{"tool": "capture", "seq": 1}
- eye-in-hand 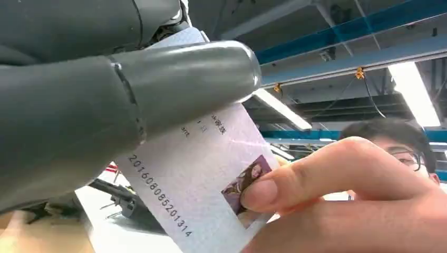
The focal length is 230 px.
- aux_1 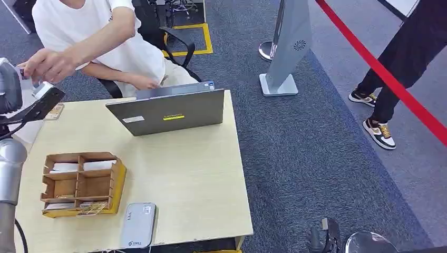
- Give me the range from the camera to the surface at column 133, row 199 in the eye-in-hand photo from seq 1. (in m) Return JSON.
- {"result_m": 0.437}
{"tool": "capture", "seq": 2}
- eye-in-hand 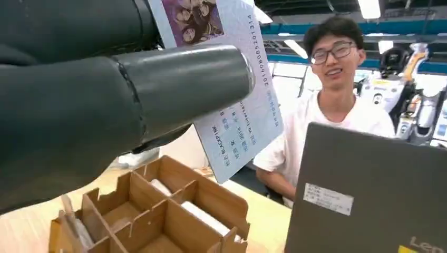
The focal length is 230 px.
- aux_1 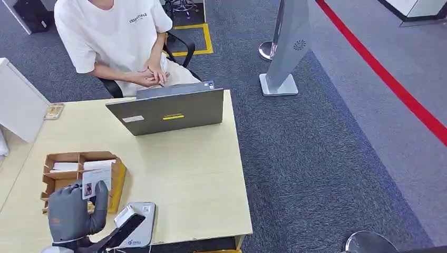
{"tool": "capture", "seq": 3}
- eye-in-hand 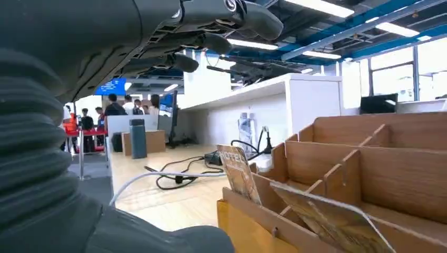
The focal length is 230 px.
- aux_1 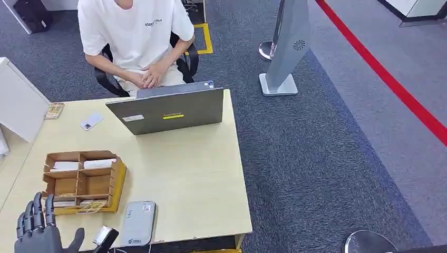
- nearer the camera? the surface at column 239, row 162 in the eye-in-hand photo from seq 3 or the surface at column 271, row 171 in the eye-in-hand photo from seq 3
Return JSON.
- {"result": "surface at column 239, row 162 in the eye-in-hand photo from seq 3"}
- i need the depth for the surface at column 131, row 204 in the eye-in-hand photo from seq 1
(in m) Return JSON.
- {"result_m": 0.433}
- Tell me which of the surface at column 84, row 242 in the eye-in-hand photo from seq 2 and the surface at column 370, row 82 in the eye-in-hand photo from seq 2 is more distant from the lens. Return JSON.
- {"result": "surface at column 370, row 82 in the eye-in-hand photo from seq 2"}
